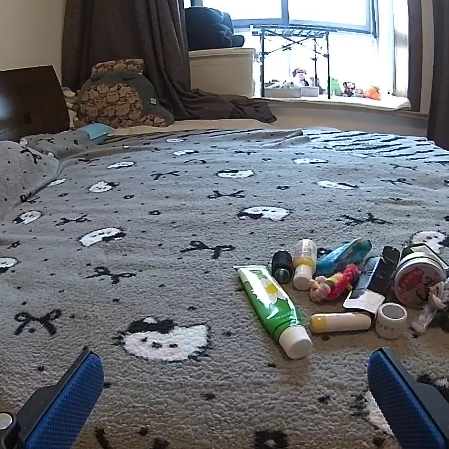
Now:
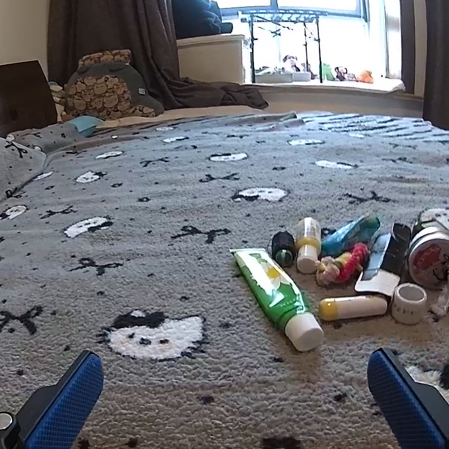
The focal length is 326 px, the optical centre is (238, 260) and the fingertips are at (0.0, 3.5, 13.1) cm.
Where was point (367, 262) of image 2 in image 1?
[356, 281]
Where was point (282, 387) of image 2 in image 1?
[273, 388]
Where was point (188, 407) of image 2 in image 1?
[192, 402]
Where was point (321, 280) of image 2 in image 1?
[314, 296]
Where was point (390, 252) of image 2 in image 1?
[377, 274]
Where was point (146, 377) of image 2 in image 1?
[157, 375]
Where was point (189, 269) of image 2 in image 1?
[197, 282]
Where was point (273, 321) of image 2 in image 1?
[269, 332]
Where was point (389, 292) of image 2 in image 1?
[373, 310]
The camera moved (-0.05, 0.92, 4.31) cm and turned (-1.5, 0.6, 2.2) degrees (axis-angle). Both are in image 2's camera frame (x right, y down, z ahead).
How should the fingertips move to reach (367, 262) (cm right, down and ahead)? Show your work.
Same point in image 1: (356, 281)
Lens distortion: too large to triangulate
Estimated depth: about 33.5 cm
Right of the camera: about 14.0 cm
Down from the camera: about 0.1 cm
Offset = (right, down, depth) - fingertips = (14.0, 0.1, 33.5) - (0.0, 3.5, 13.1) = (14.0, -3.4, 20.4) cm
Would closing now pinch that exact spot? no
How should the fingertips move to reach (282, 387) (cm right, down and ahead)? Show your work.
Same point in image 1: (273, 388)
Lens distortion: too large to triangulate
Estimated depth: about 23.7 cm
Right of the camera: about 3.4 cm
Down from the camera: about 9.8 cm
Offset = (right, down, depth) - fingertips = (3.4, 9.8, 23.7) - (0.0, 3.5, 13.1) = (3.4, 6.3, 10.6) cm
Would closing now pinch that exact spot? no
